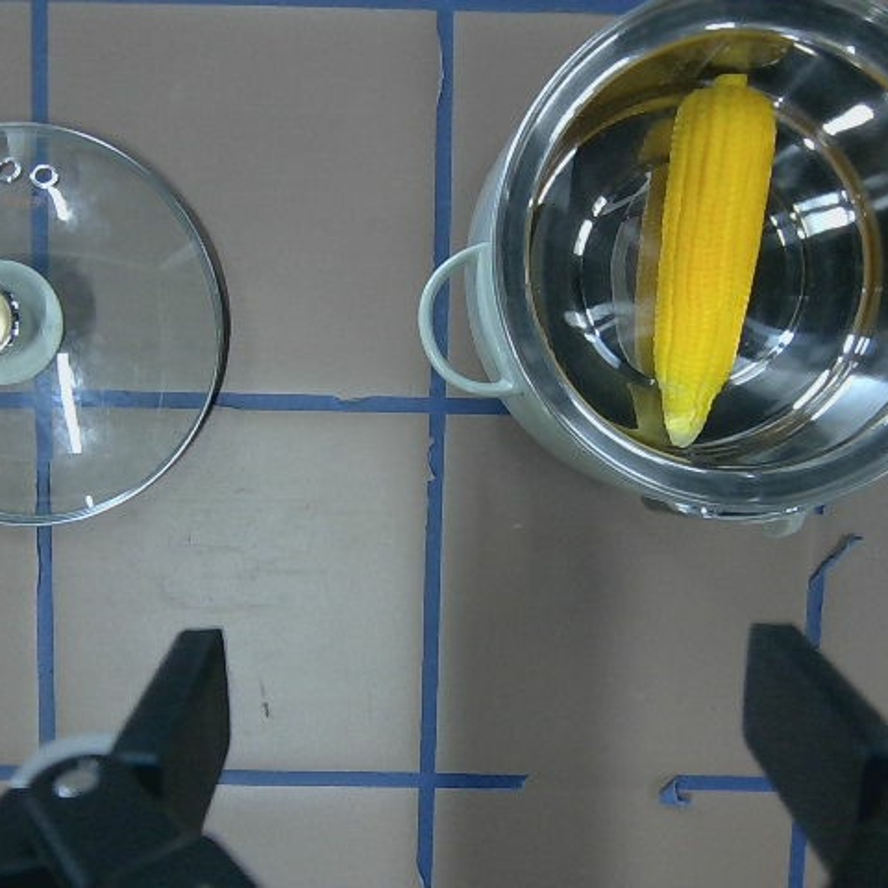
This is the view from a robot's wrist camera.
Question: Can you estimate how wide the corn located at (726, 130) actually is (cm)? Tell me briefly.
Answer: In reality, the corn located at (726, 130) is 4.7 centimetres wide.

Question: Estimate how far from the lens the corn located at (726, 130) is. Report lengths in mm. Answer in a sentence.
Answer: The camera sees the corn located at (726, 130) at a depth of 424 millimetres.

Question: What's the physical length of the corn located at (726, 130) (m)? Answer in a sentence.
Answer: In the real world, the longest dimension of the corn located at (726, 130) is about 0.188 metres.

